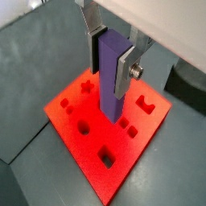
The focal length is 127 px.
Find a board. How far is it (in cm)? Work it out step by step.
Location: (72, 141)
Edge pixels: (56, 97), (140, 155)
Size in the image = sqrt((140 - 56)^2 + (155 - 97)^2) = 102 px
Physical size ≈ 23.6 cm
Distance = focal length * physical size / size in the image = 127 * 23.6 / 102 = 29.4 cm
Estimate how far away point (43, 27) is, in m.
0.354
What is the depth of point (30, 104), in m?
0.340
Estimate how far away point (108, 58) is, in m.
0.131
